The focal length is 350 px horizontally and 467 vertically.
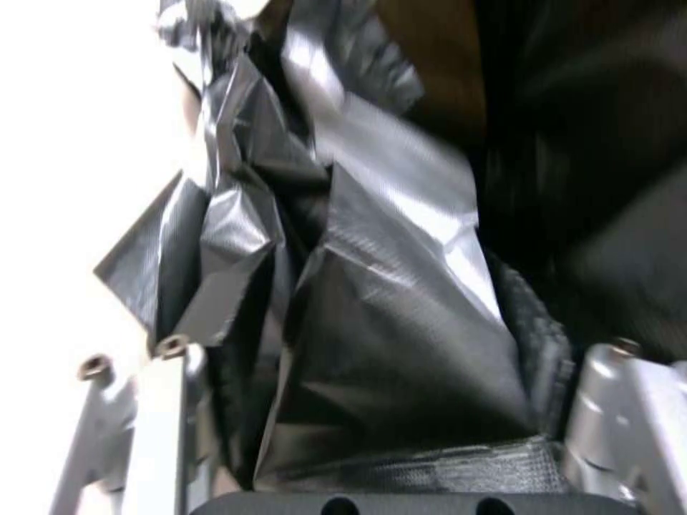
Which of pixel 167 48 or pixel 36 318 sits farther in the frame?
pixel 167 48

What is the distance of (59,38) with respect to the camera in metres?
0.228

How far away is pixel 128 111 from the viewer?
0.238 metres

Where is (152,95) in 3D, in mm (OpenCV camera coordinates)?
(-134, -86, 244)

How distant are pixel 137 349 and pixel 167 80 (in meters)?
0.142

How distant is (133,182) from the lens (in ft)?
0.764

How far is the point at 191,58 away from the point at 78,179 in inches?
3.65

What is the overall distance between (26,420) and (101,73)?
0.168 meters

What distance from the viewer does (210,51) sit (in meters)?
0.226

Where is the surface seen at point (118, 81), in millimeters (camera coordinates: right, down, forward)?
(-154, -90, 238)

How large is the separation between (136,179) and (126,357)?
0.088 meters

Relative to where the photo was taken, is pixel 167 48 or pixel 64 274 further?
pixel 167 48

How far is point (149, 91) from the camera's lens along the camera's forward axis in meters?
0.244

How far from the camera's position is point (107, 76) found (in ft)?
0.774

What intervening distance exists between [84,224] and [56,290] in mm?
34

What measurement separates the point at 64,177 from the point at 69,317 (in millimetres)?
67

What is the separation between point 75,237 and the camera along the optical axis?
217 mm

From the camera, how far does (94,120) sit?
0.752 ft

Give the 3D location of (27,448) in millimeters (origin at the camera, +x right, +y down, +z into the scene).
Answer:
(-177, 81, 195)

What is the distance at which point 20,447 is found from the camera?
194mm
